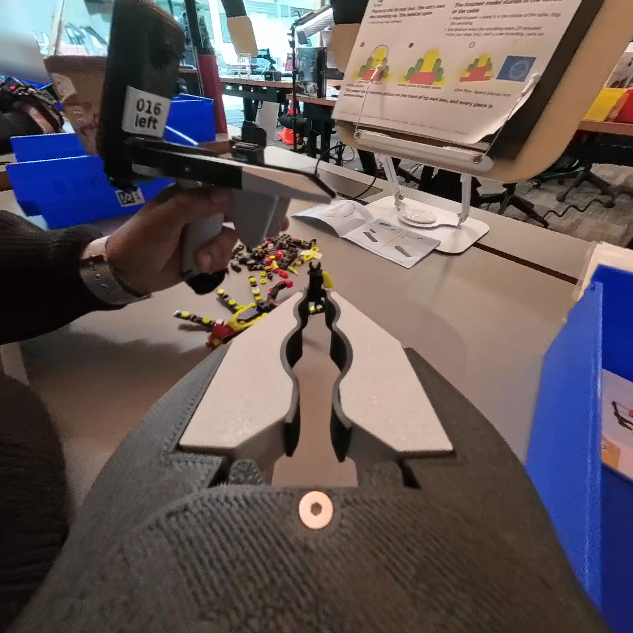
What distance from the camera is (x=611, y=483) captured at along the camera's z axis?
20.5 centimetres

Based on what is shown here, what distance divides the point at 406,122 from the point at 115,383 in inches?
19.21

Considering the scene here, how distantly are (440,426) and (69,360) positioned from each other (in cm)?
34.8

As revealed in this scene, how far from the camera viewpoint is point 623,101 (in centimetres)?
111.4

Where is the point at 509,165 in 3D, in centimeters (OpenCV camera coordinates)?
(23.7, -18.6, 34.4)

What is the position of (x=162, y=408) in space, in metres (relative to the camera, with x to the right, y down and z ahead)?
(-0.040, 0.024, 0.073)

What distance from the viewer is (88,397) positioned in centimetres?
25.0

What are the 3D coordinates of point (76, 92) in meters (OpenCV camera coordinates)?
(-0.431, -0.402, 0.505)

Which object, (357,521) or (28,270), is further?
(28,270)

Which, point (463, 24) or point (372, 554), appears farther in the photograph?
point (463, 24)

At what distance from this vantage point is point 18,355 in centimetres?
28.7

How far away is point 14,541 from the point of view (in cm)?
16.3

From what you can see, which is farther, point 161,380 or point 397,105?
point 397,105

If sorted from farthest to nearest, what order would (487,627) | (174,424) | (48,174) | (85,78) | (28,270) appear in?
(85,78) → (48,174) → (28,270) → (174,424) → (487,627)

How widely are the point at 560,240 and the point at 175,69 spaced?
2.033 feet

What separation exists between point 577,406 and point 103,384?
0.363 meters

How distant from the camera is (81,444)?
21.9 centimetres

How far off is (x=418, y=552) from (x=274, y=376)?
51mm

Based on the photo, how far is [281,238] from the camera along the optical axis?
47.4 cm

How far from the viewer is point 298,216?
548 millimetres

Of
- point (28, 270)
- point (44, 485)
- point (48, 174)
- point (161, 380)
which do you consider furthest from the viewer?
point (48, 174)

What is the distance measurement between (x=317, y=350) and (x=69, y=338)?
26.5 centimetres

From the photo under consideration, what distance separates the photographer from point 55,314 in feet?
0.757
